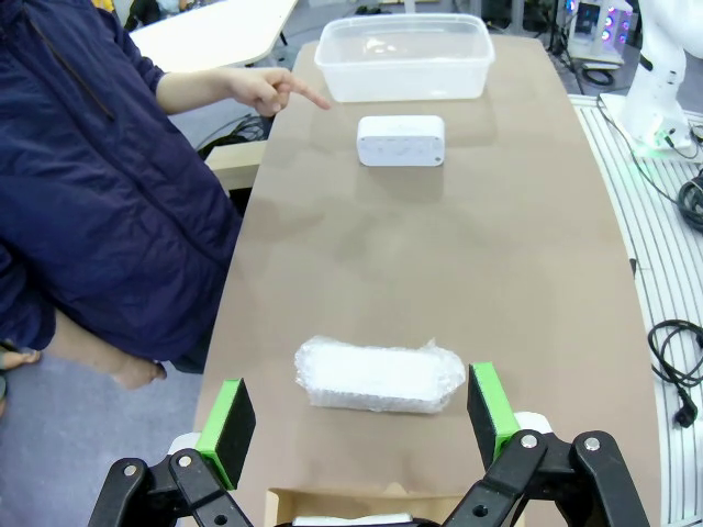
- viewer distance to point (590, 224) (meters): 0.529
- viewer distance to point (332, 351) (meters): 0.412
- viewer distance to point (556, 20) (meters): 2.048
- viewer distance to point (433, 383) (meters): 0.378
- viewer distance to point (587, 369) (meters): 0.429
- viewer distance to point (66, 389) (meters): 1.559
